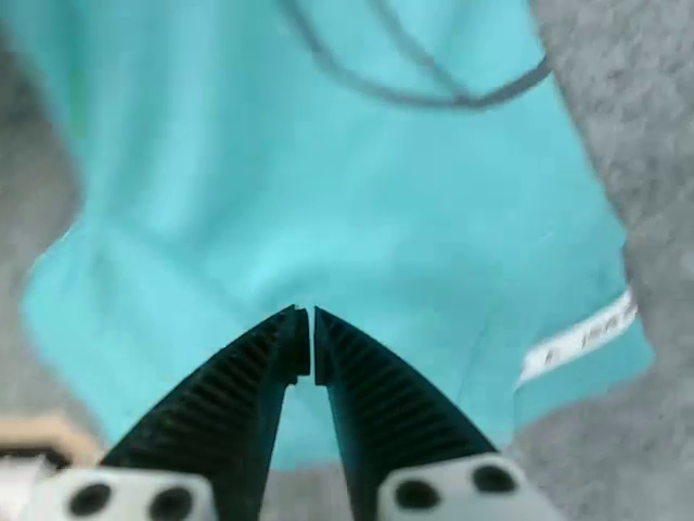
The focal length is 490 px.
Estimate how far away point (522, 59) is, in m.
0.15
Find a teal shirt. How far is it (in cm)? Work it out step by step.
Position in the image: (325, 163)
Endpoints: (74, 224), (620, 224)
Size in the image = 620 - 74 = 546 px
Actual size: about 19.1 cm
Depth = focal length * actual size / size in the image = 490 * 19.1 / 546 = 17.1 cm
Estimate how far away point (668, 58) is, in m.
0.15
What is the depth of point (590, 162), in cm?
16.4
